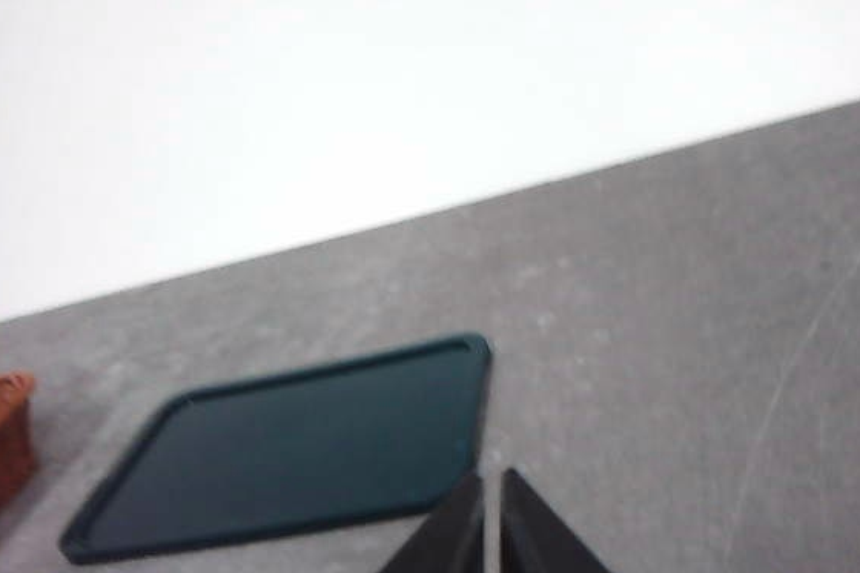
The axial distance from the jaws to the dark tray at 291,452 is 28 centimeters.
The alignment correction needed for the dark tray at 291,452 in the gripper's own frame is 13 centimeters to the left and 16 centimeters down.
